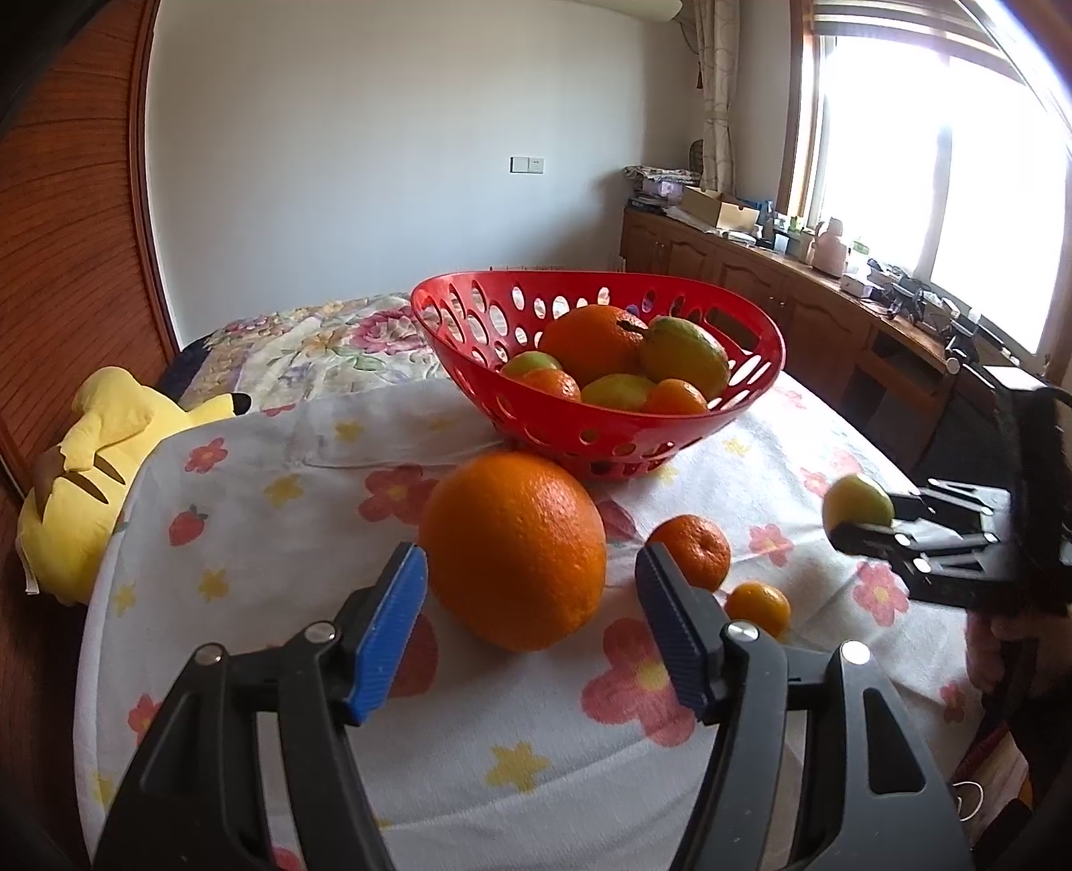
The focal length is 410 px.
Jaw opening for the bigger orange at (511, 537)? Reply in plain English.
The span of the bigger orange at (511, 537) from edge to edge is 71 mm.
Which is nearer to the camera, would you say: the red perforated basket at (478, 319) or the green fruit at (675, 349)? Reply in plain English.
Of the red perforated basket at (478, 319) and the green fruit at (675, 349), the one in front from the camera's view is the green fruit.
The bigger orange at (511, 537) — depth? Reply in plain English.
Seen from the camera, the bigger orange at (511, 537) lies at a depth of 137 mm.
